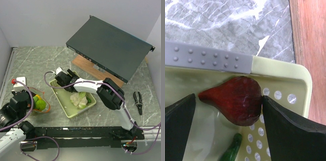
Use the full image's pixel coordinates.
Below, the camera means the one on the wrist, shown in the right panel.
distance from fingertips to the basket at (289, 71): 7.0 centimetres
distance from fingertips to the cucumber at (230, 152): 7.3 centimetres
